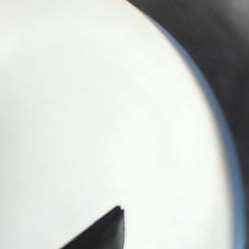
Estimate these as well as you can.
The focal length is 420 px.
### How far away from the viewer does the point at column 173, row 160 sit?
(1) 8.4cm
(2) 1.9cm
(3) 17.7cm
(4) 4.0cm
3

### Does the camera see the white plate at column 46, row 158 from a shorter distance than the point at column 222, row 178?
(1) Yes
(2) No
2

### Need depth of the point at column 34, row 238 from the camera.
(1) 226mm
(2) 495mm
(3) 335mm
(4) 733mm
1

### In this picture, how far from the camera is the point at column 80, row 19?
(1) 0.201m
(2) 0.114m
1

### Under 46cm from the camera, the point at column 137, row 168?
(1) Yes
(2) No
1

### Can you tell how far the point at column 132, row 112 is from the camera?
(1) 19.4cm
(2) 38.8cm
1

